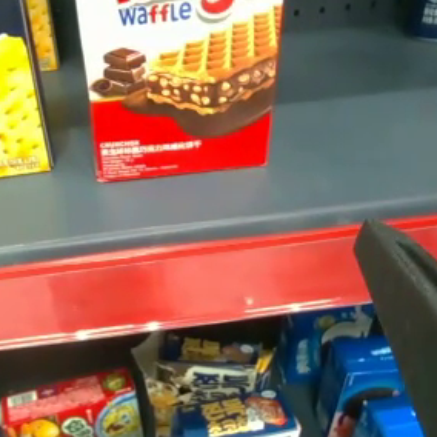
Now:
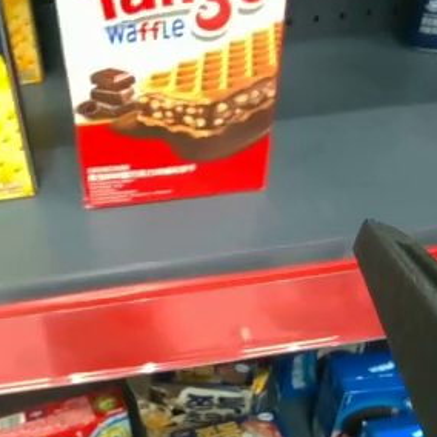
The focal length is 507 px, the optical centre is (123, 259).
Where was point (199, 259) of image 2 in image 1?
[202, 225]
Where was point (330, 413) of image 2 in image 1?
[332, 395]
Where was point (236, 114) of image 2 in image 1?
[239, 93]
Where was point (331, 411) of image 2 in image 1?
[334, 393]
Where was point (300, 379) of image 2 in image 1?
[305, 364]
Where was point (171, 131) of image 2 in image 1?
[178, 108]
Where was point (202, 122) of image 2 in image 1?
[207, 100]
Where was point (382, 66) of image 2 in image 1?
[384, 55]
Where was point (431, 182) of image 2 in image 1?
[424, 159]
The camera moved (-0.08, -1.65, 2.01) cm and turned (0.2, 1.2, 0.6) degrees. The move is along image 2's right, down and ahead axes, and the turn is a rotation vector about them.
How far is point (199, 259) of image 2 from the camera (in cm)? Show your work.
In image 1: (202, 225)
Lens distortion: small
Corrected for the turn = (202, 225) rotated by (-0.2, -1.2, -0.6) degrees = (191, 226)
Parallax in y = 226 - 259 = -33 px
Pixels from centre = 226 - 259 = -33 px
Depth = (focal length * move down - pixels from centre * move ahead) / parallax = (507 * (-1.65) - (-33) * 2.01) / (-33) = (-836.55 - (-66.33)) / (-33) = -770.22 / (-33) = 23.3 cm
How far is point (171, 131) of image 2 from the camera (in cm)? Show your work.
In image 1: (178, 108)
Lens distortion: small
Corrected for the turn = (178, 108) rotated by (-0.2, -1.2, -0.6) degrees = (166, 110)
Parallax in y = 110 - 131 = -21 px
Pixels from centre = 110 - 259 = -149 px
Depth = (focal length * move down - pixels from centre * move ahead) / parallax = (507 * (-1.65) - (-149) * 2.01) / (-21) = (-836.55 - (-299.49)) / (-21) = -537.06 / (-21) = 25.6 cm
